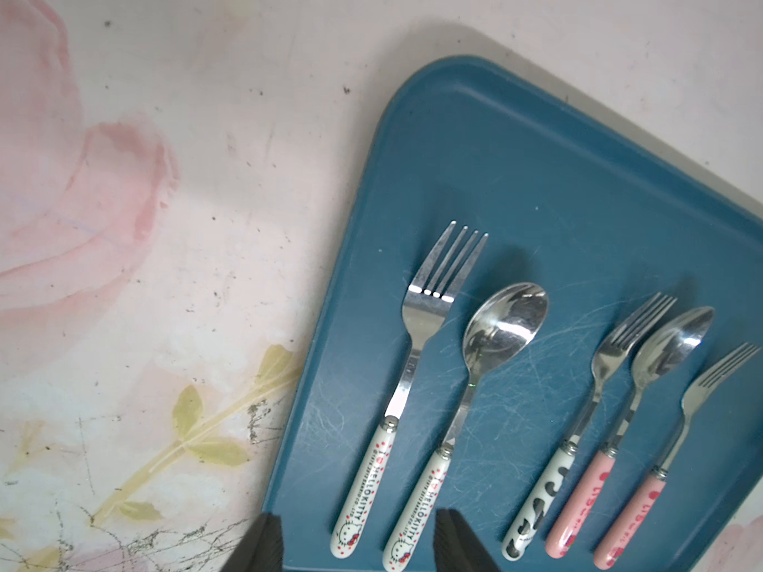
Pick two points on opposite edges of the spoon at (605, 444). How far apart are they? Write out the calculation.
Real size ≈ 16.8 cm
Opposite edges: (546, 539), (693, 308)
Size in the image = √((693 − 546)² + (539 − 308)²) = 274 px
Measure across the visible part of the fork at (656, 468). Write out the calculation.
Real size ≈ 17.6 cm
Opposite edges: (594, 560), (739, 346)
Size in the image = √((739 − 594)² + (560 − 346)²) = 258 px
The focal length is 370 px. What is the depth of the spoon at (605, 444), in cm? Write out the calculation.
Depth = focal length × real size ÷ size in the image = 370 × 16.8 ÷ 274 = 22.7 cm
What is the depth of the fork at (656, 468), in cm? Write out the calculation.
Depth = focal length × real size ÷ size in the image = 370 × 17.6 ÷ 258 = 25.2 cm
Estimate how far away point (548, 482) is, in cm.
23.2
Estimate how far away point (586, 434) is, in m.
0.238
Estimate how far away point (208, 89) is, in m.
0.133
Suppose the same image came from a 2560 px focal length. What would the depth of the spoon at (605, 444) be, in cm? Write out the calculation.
Depth = focal length × real size ÷ size in the image = 2560 × 16.8 ÷ 274 = 157.0 cm
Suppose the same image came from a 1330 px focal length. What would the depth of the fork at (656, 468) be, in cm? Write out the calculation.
Depth = focal length × real size ÷ size in the image = 1330 × 17.6 ÷ 258 = 90.7 cm
